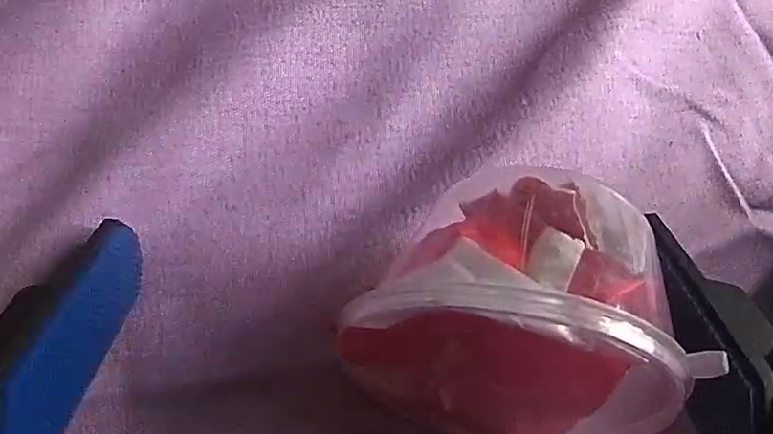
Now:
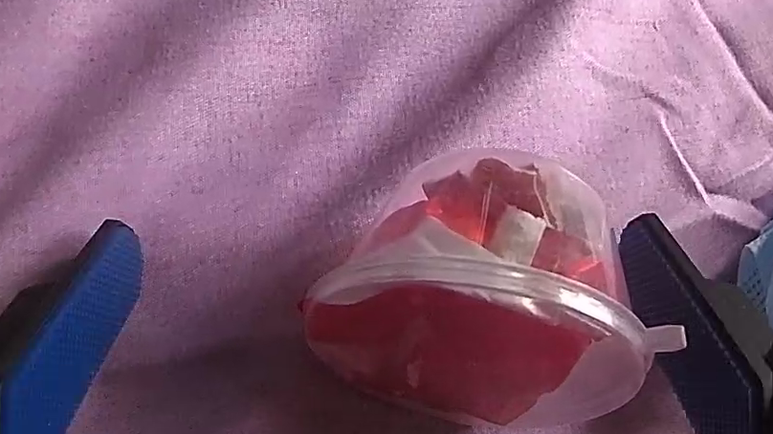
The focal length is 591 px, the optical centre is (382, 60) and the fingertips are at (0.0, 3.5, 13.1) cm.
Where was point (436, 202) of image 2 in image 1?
[472, 223]
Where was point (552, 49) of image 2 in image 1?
[596, 60]
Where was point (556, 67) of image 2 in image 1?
[600, 79]
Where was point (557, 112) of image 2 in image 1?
[601, 126]
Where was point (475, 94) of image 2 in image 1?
[518, 107]
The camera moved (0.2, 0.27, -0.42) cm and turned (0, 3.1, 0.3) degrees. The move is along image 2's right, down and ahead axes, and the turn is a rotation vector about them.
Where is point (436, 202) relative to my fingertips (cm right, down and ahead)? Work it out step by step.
Same point in image 1: (472, 223)
Lens distortion: too large to triangulate
Estimated depth: about 9.5 cm
Right of the camera = (x - centre x) * depth / focal length = (436 - 382) * 9.5 / 591 = 0.9 cm
Down from the camera = (y - centre y) * depth / focal length = (202 - 60) * 9.5 / 591 = 2.3 cm
Offset = (right, down, depth) - fingertips = (0.9, 2.3, 9.5) - (0.0, 3.5, 13.1) = (0.9, -1.2, -3.6) cm
Is that point where the fingertips would close? no
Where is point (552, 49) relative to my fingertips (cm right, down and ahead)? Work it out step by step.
Same point in image 1: (596, 60)
Lens distortion: small
Without the rotation = (596, 60) rotated by (0, -3.1, -0.3) degrees = (560, 59)
Parallax in y = 59 - 49 = 10 px
Pixels from centre = 59 - 60 = -1 px
Depth = (focal length * move down - pixels from centre * move ahead) / parallax = (591 * 0.27 - (-1) * (-0.42)) / 10 = (159.57 - 0.42) / 10 = 159.15 / 10 = 15.9 cm
Right of the camera = (x - centre x) * depth / focal length = (552 - 382) * 15.9 / 591 = 4.6 cm
Down from the camera = (y - centre y) * depth / focal length = (49 - 60) * 15.9 / 591 = -0.3 cm
Offset = (right, down, depth) - fingertips = (4.6, -0.3, 15.9) - (0.0, 3.5, 13.1) = (4.6, -3.8, 2.8) cm
Is that point where the fingertips would close? no
